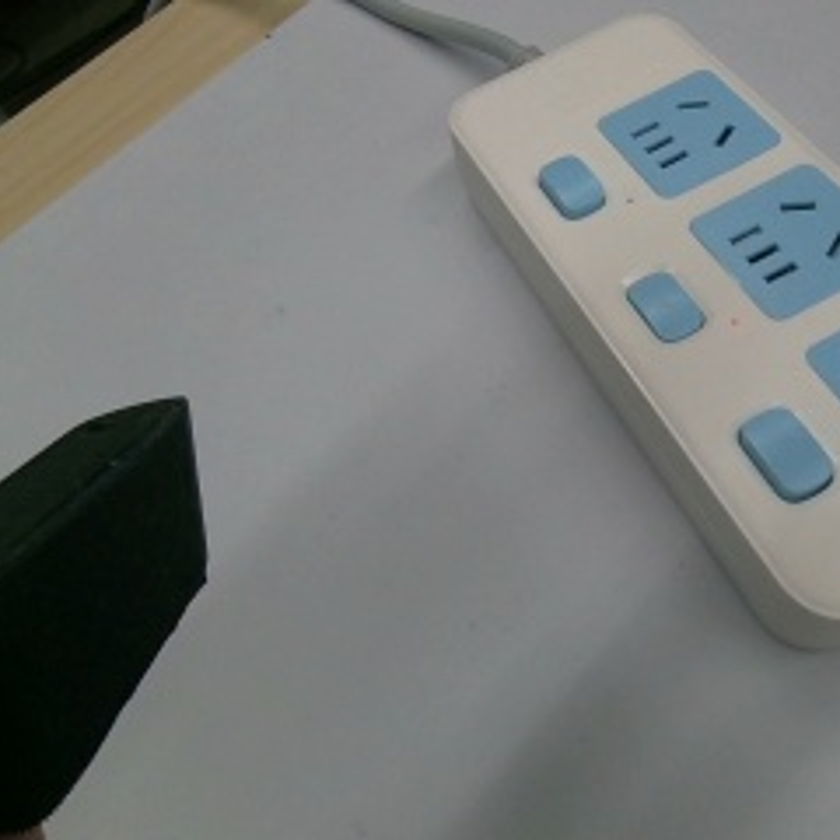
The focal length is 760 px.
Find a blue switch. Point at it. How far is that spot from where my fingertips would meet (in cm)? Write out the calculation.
Where the fingertips would meet: at (562, 463), depth ≈ 11.2 cm
Blue switch: at (778, 446), depth ≈ 14.7 cm
Forward = object depth - fingertip depth = 14.7 - 11.2 = 3.5 cm
Right of the fingertips ≈ 4.5 cm
Down from the fingertips ≈ -0.1 cm
Distance = sqrt(forward^2 + right^2 + down^2) = sqrt(3.5^2 + 4.5^2 + (-0.1)^2) = 5.7 cm
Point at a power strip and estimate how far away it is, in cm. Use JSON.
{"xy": [768, 323], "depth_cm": 16.2}
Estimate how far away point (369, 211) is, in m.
0.239
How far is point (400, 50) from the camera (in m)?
0.276
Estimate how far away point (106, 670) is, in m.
0.075
